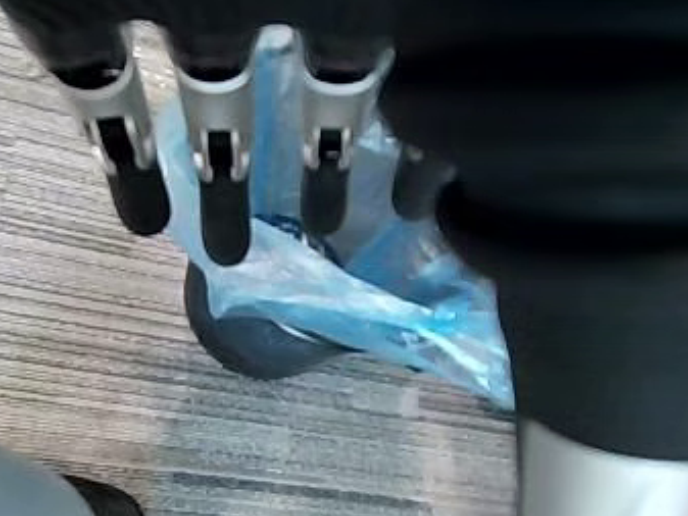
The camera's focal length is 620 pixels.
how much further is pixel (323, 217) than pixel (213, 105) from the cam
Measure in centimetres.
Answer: 4.4
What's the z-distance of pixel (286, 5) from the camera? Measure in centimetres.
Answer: 7.3
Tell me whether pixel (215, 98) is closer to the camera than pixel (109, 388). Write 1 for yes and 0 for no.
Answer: 1
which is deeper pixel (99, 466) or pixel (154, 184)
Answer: pixel (99, 466)
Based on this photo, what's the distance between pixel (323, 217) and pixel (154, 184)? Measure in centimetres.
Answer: 4.9
